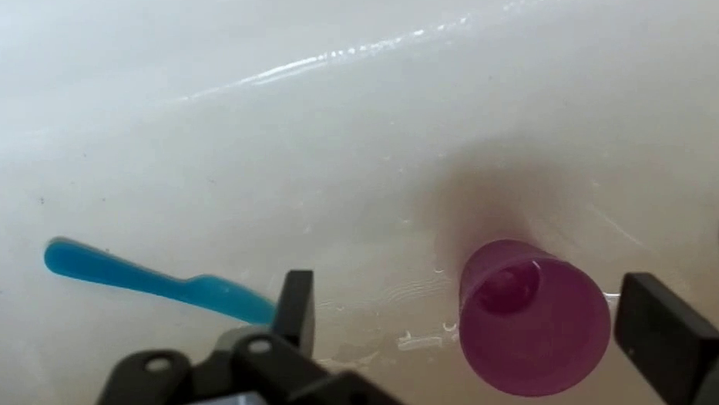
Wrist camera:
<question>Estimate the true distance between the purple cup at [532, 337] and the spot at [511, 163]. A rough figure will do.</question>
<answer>Roughly 11 cm.</answer>
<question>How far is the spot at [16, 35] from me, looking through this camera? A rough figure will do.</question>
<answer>Roughly 35 cm.</answer>
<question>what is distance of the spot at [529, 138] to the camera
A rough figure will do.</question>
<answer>Roughly 35 cm.</answer>
